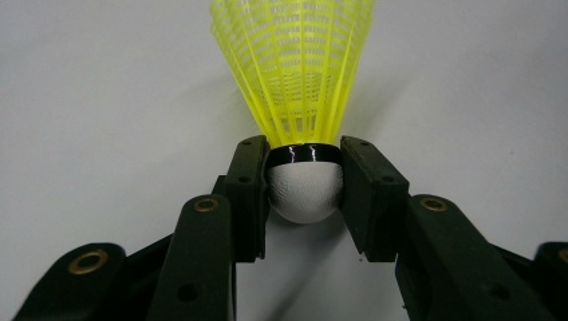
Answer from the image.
Say whether the surface at x=527, y=98 sits closer to the lens than the surface at x=387, y=297 does. True or false? false
Can you see the shuttlecock? True or false? true
